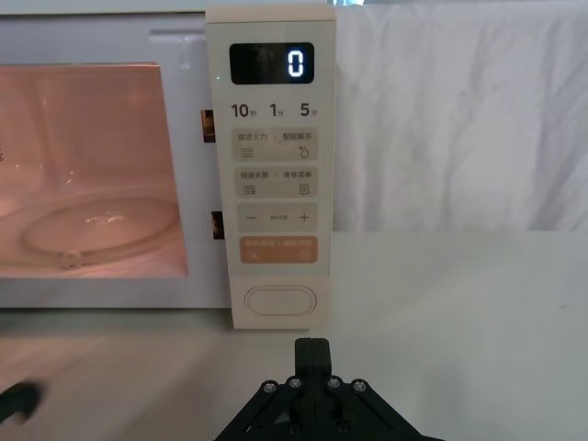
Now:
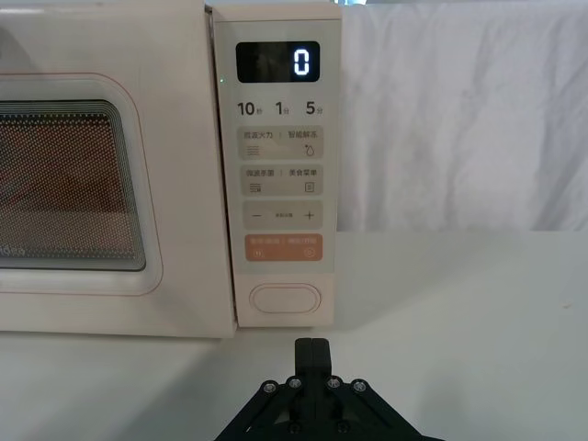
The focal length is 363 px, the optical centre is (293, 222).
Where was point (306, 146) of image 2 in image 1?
[300, 148]
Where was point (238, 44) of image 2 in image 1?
[231, 45]
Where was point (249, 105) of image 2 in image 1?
[243, 106]
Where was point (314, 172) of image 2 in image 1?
[309, 174]
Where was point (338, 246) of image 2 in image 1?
[335, 247]
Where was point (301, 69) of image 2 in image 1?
[296, 70]
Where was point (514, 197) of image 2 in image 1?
[511, 198]
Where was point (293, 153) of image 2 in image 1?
[287, 155]
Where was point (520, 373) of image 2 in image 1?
[515, 375]
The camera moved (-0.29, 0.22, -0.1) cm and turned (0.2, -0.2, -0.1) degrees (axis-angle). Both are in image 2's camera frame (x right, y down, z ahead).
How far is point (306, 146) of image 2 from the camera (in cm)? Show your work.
Same point in image 1: (300, 148)
Lens distortion: small
With the camera's turn undone = (300, 148) rotated by (-0.2, 0.2, 0.1) degrees = (301, 149)
Disparity in x = 301 − 306 = -5 px, too small to triangulate
Estimated depth ≈ 24.4 cm
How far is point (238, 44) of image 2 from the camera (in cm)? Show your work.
Same point in image 1: (231, 45)
Lens distortion: small
With the camera's turn undone = (231, 45) rotated by (-0.2, 0.2, 0.1) degrees = (233, 47)
Disparity in x = 233 − 238 = -5 px, too small to triangulate
Estimated depth ≈ 22.0 cm
